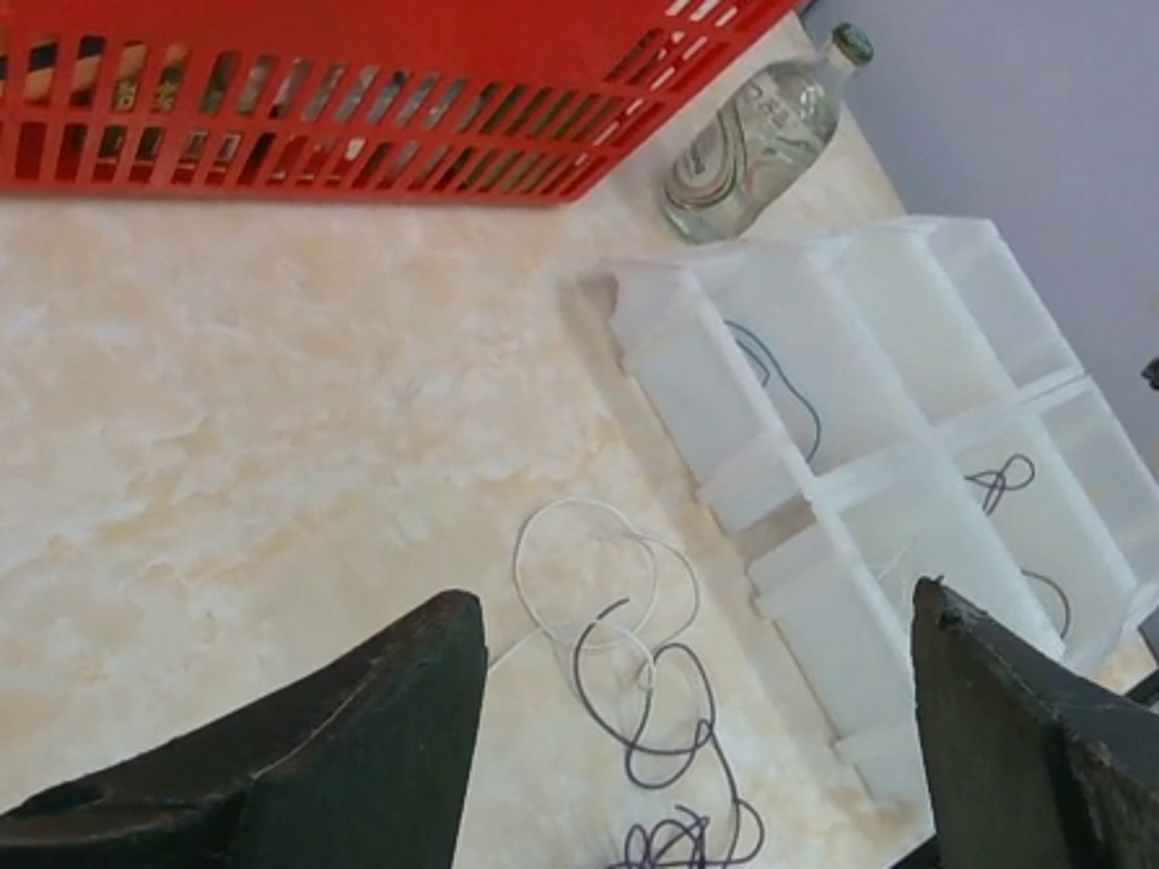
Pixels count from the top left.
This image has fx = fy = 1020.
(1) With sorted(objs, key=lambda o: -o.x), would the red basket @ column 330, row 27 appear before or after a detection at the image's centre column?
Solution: after
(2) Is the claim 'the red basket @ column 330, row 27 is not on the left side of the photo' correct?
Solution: no
